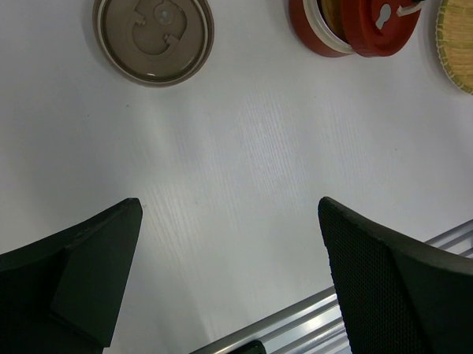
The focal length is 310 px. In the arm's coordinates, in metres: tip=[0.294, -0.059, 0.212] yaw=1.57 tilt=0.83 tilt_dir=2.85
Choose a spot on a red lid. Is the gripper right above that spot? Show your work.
Red lid: pixel (366, 0)
Where the gripper would land: (175, 169)
Error right in the image ≈ 0.171 m
Error up in the image ≈ 0.163 m
Image right, in the arm's axes = (cos(yaw), sin(yaw)) = (cos(1.57), sin(1.57)) = (0.001, 1.000)
Image up, in the arm's axes = (-sin(yaw), cos(yaw)) = (-1.000, 0.001)
Move = error right × image right + error up × image up = 0.171 × (0.001, 1.000) + 0.163 × (-1.000, 0.001) = (-0.163, 0.171) m
Target = tip + move = (0.294, -0.059) + (-0.163, 0.171) = (0.131, 0.112) m
Distance to move = √((-0.163)² + 0.171²) = 0.236 m
Lined up (within 0.02 m)? 0.236 ≥ 0.02, so no
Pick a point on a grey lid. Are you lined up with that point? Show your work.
Grey lid: pixel (153, 20)
Where the gripper would land: (175, 169)
Error right in the image ≈ -0.022 m
Error up in the image ≈ 0.153 m
Image right, in the arm's axes = (cos(yaw), sin(yaw)) = (cos(1.57), sin(1.57)) = (0.001, 1.000)
Image up, in the arm's axes = (-sin(yaw), cos(yaw)) = (-1.000, 0.001)
Move = error right × image right + error up × image up = -0.022 × (0.001, 1.000) + 0.153 × (-1.000, 0.001) = (-0.153, -0.022) m
Target = tip + move = (0.294, -0.059) + (-0.153, -0.022) = (0.141, -0.081) m
Distance to move = √((-0.153)² + (-0.022)²) = 0.155 m
Lined up (within 0.02 m)? 0.155 ≥ 0.02, so no
